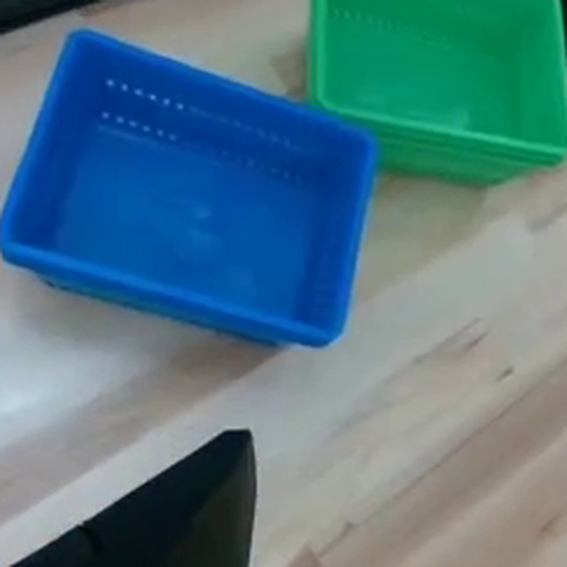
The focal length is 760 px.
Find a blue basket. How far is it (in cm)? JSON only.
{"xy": [185, 220], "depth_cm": 40.3}
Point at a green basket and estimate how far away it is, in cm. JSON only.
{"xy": [437, 47], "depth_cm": 48.8}
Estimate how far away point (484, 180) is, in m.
0.477
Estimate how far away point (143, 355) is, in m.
0.389
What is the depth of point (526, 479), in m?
0.445
